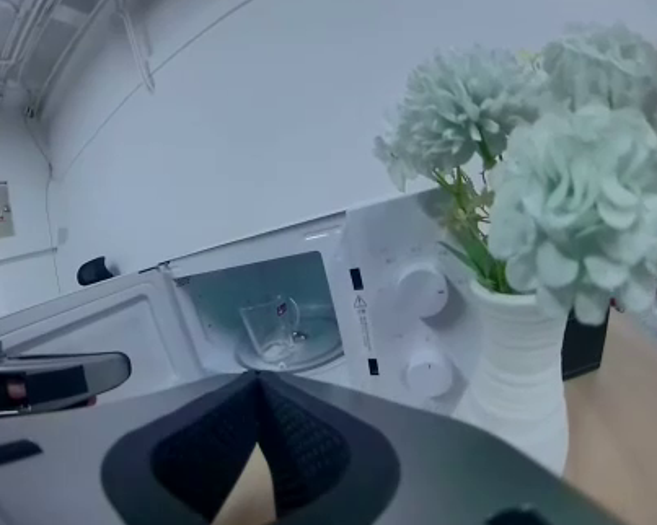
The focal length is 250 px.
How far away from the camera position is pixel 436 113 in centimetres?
8.4

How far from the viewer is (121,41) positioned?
963mm

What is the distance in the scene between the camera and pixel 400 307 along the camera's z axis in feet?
0.69

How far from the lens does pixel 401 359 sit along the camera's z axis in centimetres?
22.3

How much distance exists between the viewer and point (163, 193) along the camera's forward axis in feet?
3.78

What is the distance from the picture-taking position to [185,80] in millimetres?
973

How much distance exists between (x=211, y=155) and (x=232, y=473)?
125.6cm

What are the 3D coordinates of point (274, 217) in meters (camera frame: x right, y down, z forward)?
(-0.229, -0.197, 1.045)

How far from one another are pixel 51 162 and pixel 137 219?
175.3 cm

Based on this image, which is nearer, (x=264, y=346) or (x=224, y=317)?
(x=264, y=346)

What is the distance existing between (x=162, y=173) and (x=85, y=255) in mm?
1314

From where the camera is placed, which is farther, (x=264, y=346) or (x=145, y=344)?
(x=264, y=346)

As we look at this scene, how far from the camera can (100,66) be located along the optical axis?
1034mm

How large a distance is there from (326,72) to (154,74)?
1.09 metres

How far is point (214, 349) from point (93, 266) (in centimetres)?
170.6

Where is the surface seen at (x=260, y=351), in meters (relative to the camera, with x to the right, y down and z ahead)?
(-0.115, 0.158, 0.409)

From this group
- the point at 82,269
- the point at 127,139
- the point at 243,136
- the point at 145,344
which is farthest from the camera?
the point at 82,269

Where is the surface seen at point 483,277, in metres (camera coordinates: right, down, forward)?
(0.083, 0.008, 0.128)

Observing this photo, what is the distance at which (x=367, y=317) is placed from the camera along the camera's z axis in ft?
0.85

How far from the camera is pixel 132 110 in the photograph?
42.35 inches

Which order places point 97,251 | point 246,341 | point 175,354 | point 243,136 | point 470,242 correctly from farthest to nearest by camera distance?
point 97,251
point 243,136
point 246,341
point 175,354
point 470,242

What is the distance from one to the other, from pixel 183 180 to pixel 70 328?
1127 millimetres

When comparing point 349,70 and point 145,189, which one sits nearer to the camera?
point 349,70
